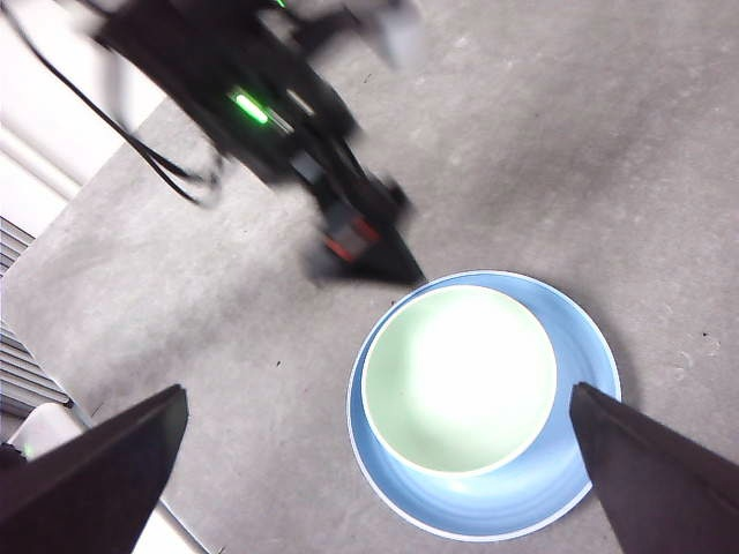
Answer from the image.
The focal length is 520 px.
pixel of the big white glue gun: Not in this picture.
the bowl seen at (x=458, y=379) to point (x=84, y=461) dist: 0.344 m.
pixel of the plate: (x=529, y=471)
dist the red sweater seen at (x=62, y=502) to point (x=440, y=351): Not in this picture.
